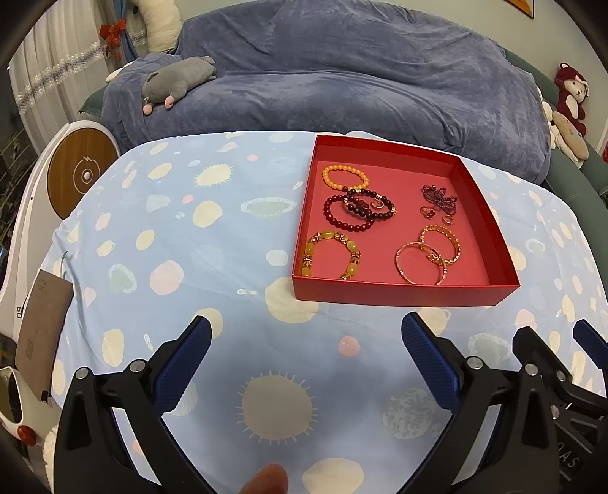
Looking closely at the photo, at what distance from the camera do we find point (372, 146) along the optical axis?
0.32 meters

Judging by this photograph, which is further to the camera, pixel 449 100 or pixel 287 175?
pixel 449 100

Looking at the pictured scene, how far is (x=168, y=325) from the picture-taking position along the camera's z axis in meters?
0.20

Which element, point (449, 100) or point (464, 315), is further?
point (449, 100)

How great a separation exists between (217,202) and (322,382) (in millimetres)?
261

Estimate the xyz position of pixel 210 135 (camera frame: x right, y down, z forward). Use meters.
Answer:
(-0.205, -0.244, 0.442)

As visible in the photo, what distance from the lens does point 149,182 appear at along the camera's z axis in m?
0.35

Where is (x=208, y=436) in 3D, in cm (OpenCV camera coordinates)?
(-8.4, 16.7, 14.1)

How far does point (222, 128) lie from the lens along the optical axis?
2.570ft

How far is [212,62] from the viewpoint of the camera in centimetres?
90.7

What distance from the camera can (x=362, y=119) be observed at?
723 mm

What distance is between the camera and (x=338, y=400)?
16.6cm

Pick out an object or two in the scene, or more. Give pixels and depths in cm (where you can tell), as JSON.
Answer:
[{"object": "yellow stone bracelet", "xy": [331, 255]}, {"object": "round wooden disc", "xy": [81, 172]}, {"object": "dark red bead bracelet", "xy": [344, 216]}, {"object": "shallow red tray", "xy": [398, 294], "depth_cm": 19.1}, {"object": "orange bead bracelet", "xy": [345, 176]}]

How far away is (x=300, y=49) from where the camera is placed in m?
0.86

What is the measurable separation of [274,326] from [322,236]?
0.11 meters

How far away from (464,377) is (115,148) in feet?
4.43

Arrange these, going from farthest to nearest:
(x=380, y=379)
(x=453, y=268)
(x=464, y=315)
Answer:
(x=453, y=268) → (x=464, y=315) → (x=380, y=379)

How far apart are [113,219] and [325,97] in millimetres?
759
